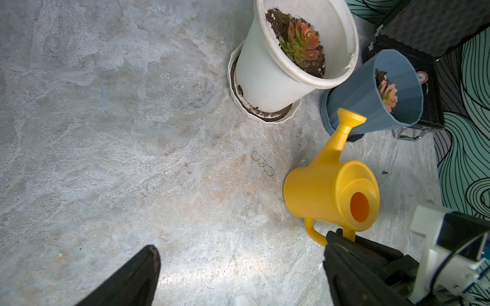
What left/right and up/down correction puts the blue pot located at (356,96) dead ahead of the jaws?
A) right: 0.216 m, down: 0.035 m B) left: 0.216 m, down: 0.035 m C) left: 0.216 m, up: 0.035 m D) right: 0.216 m, up: 0.035 m
Answer: D
left or right of the jaws: the succulent located at (303,41)
A) left B) right
Answer: B
Should the gripper go up or down in the onboard camera view so it's aimed squarely at the succulent located at (303,41)?
A) down B) up
Answer: B
How far ahead along the tool axis is the succulent located at (303,41) from the TCP?
A) 0.235 m B) 0.141 m
Answer: A
Relative to the gripper's current aim, how far over and up or down is the white pot located at (273,82)?
A) left: 0.045 m, down: 0.064 m B) right: 0.045 m, down: 0.064 m C) right: 0.045 m, up: 0.064 m D) left: 0.045 m, up: 0.064 m
Answer: C
Where does the yellow watering can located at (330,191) sit laterally compared with the fingertips?
A) right: 0.122 m B) left: 0.122 m
Answer: A
Is the yellow watering can beyond where the jaws end up after a 0.05 m advance along their pointing direction?
A) Yes B) No
Answer: A
